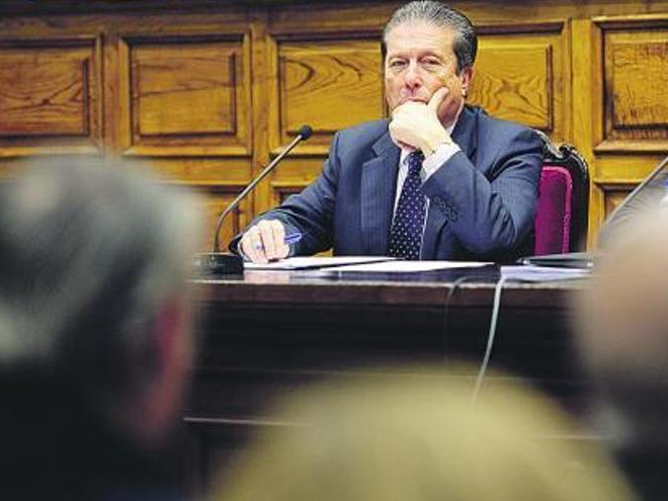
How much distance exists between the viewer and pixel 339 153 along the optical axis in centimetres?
596

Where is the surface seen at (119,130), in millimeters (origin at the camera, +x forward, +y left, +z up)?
(9053, 741, 417)

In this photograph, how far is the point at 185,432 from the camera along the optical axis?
1340 mm

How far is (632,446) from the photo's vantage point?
1.01m

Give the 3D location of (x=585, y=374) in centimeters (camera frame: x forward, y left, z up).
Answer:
(107, -10, -5)

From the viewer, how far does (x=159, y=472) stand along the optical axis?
47.8 inches

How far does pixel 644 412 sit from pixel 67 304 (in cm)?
33

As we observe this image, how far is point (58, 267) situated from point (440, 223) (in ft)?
13.9

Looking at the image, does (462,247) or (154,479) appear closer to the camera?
(154,479)

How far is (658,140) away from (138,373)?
7.12m

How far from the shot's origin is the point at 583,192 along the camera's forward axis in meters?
5.76

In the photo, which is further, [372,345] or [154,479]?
[372,345]

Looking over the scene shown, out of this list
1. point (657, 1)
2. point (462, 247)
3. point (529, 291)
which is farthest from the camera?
point (657, 1)

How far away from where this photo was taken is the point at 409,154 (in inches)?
225

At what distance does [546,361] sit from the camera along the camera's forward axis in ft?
11.1

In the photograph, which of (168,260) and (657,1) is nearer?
(168,260)

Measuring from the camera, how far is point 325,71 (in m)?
8.70

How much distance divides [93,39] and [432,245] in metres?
3.80

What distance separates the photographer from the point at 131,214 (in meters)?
1.23

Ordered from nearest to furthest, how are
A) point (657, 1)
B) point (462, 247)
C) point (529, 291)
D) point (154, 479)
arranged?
1. point (154, 479)
2. point (529, 291)
3. point (462, 247)
4. point (657, 1)

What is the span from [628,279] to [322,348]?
2.63 m

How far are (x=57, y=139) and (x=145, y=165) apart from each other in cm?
783

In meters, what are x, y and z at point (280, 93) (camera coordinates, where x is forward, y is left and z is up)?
(8.77, 0.18, 0.53)
